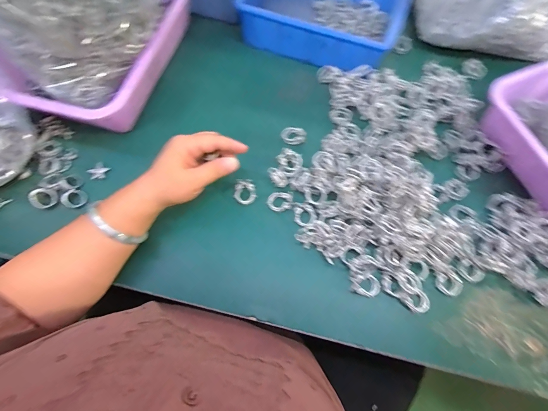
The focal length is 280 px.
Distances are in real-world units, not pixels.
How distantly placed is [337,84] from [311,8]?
0.602 feet

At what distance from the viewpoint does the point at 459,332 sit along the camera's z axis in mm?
331

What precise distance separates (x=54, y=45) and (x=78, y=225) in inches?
7.88

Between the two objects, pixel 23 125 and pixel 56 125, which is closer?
pixel 23 125

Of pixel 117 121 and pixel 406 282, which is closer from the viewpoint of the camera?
pixel 406 282

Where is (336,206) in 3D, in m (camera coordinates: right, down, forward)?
(0.082, 0.002, 0.361)

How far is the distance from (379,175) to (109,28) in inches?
14.29

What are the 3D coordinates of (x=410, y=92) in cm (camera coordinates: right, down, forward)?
(21.0, -17.3, 42.9)

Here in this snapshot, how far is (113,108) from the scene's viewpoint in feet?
1.090

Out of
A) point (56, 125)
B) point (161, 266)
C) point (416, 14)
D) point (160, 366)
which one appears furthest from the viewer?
point (416, 14)

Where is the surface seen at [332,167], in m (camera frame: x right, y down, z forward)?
(0.081, -0.052, 0.383)

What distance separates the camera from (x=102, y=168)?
0.386 m

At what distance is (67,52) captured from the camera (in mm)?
318

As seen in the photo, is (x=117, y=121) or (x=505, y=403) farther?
(x=505, y=403)

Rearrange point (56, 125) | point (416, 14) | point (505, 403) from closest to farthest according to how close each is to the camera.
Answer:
point (56, 125), point (416, 14), point (505, 403)

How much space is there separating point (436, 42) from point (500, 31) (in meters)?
0.084

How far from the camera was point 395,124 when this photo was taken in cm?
41.5

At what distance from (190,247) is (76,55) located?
265 millimetres

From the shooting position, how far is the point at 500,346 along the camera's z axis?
1.060 ft

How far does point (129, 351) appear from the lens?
21.1cm

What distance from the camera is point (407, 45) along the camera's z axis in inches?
18.59

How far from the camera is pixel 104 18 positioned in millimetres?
299

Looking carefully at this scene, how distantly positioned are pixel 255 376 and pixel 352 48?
0.439 metres
